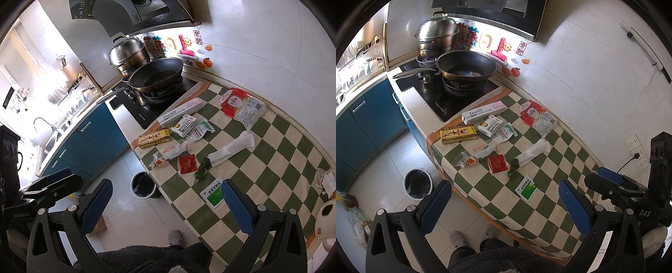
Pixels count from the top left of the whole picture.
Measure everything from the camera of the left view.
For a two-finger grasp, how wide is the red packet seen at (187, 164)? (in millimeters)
roughly 75 millimeters
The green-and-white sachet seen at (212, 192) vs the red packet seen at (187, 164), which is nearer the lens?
the green-and-white sachet
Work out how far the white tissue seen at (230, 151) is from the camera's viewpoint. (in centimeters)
roughly 41.0 centimeters
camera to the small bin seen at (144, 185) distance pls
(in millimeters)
roughly 1153 millimeters
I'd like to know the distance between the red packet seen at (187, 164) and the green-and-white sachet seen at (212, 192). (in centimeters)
roughly 13.8 centimeters
